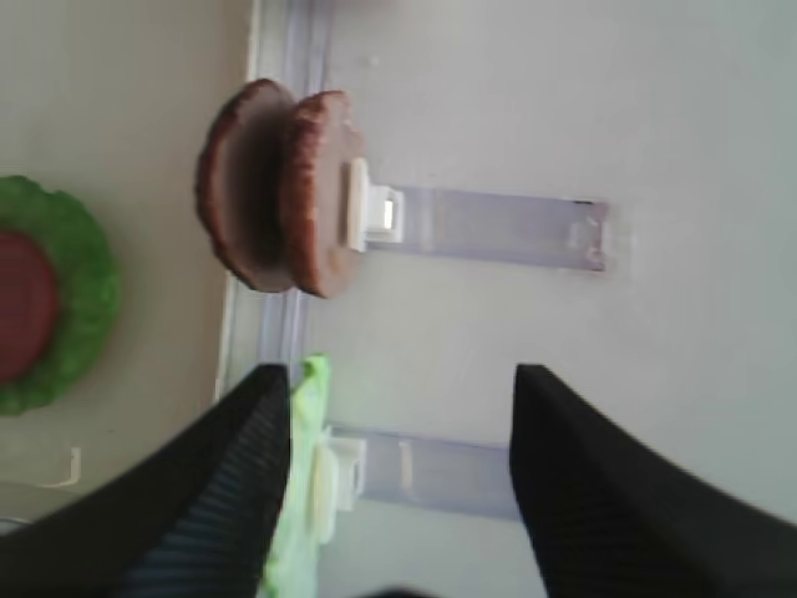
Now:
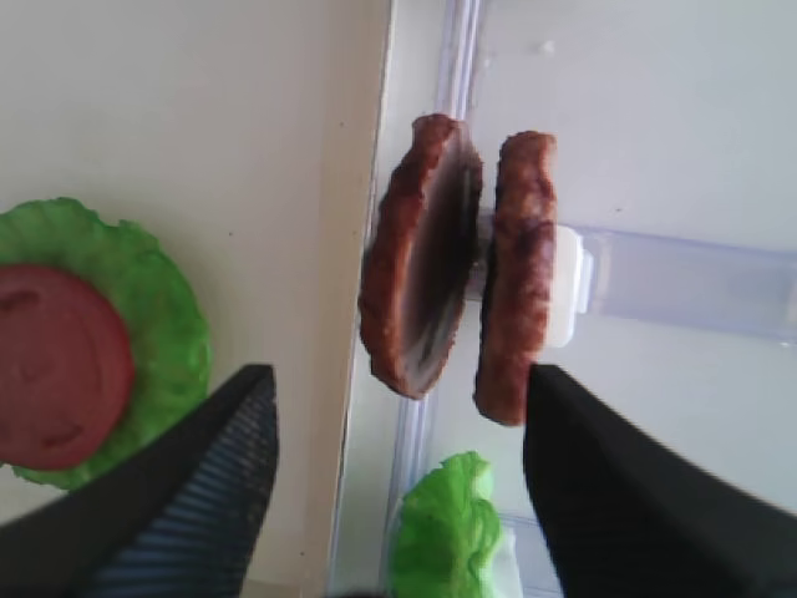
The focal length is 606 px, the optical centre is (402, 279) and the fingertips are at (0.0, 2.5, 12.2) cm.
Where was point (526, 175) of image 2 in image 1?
[307, 101]
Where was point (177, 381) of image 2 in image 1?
[91, 314]
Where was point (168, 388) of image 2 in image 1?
[84, 319]
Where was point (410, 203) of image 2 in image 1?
[225, 118]
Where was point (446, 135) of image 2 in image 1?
[262, 84]
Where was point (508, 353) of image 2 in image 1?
[291, 213]
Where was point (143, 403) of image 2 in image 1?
[65, 335]
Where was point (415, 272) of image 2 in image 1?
[232, 168]
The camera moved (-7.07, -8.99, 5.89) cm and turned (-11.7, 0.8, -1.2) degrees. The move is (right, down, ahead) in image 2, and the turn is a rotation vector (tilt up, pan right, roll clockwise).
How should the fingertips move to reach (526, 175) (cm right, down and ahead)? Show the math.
Match in image 1: (307, 101)
Lens distortion: small
Corrected for the turn = (307, 101) rotated by (11.7, -0.8, 1.2) degrees = (295, -47)
Parallax in x = 295 - 526 = -231 px
Pixels from centre = 295 - 402 = -107 px
Depth = (focal length * move right - pixels from centre * move ahead) / parallax = (606 * (-7.07) - (-107) * 5.89) / (-231) = (-4284.42 - (-630.23)) / (-231) = -3654.19 / (-231) = 15.8 cm
Right of the camera = (x - centre x) * depth / focal length = (526 - 402) * 15.8 / 606 = 3.2 cm
Down from the camera = (y - centre y) * depth / focal length = (175 - 279) * 15.8 / 606 = -2.7 cm
Offset = (right, down, depth) - fingertips = (3.2, -2.7, 15.8) - (0.0, 2.5, 12.2) = (3.2, -5.2, 3.6) cm
Is that point where the fingertips would close? no
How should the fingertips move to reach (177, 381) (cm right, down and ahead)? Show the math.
Match in image 1: (91, 314)
Lens distortion: small
Corrected for the turn = (91, 314) rotated by (11.7, -0.8, 1.2) degrees = (78, 183)
Parallax in y = 183 - 381 = -198 px
Pixels from centre = 183 - 279 = -96 px
Depth = (focal length * move down - pixels from centre * move ahead) / parallax = (606 * (-8.99) - (-96) * 5.89) / (-198) = (-5447.94 - (-565.44)) / (-198) = -4882.5 / (-198) = 24.7 cm
Right of the camera = (x - centre x) * depth / focal length = (177 - 402) * 24.7 / 606 = -9.2 cm
Down from the camera = (y - centre y) * depth / focal length = (381 - 279) * 24.7 / 606 = 4.2 cm
Offset = (right, down, depth) - fingertips = (-9.2, 4.2, 24.7) - (0.0, 2.5, 12.2) = (-9.2, 1.7, 12.5) cm
Is that point where the fingertips would close? no
